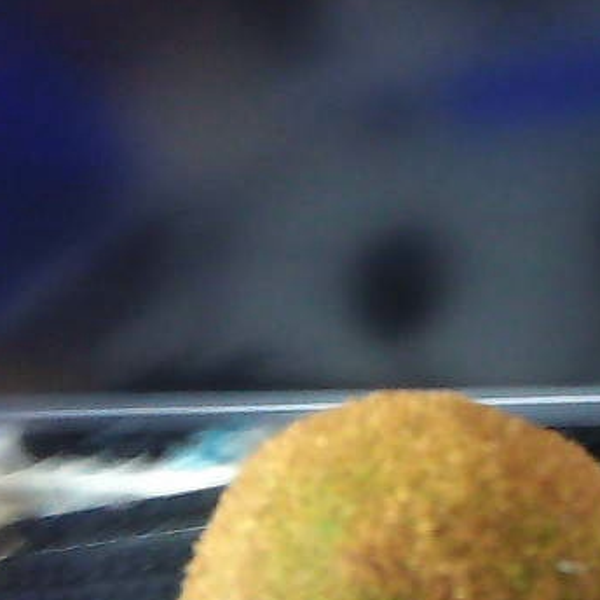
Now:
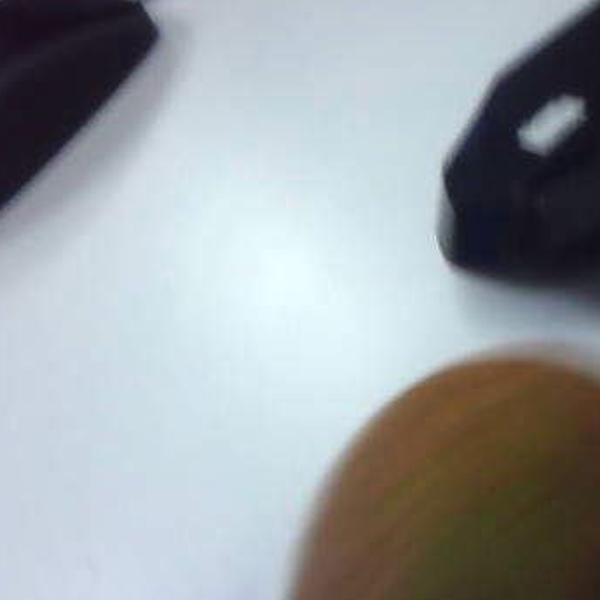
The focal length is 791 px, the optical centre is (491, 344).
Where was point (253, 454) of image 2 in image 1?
out of view
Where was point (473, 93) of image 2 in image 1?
out of view
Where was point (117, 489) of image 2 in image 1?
out of view
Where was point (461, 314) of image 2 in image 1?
out of view
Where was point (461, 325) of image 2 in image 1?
out of view
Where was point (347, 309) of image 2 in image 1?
out of view
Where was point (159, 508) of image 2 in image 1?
out of view
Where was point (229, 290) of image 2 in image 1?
out of view
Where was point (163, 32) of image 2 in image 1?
out of view
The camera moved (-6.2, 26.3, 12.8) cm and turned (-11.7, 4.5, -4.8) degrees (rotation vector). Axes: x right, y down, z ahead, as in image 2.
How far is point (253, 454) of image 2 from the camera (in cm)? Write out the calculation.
Match in image 1: out of view, so can't triangulate
Depth ≈ 15.9 cm
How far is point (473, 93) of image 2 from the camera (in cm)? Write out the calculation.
Match in image 1: out of view, so can't triangulate
Depth ≈ 19.7 cm
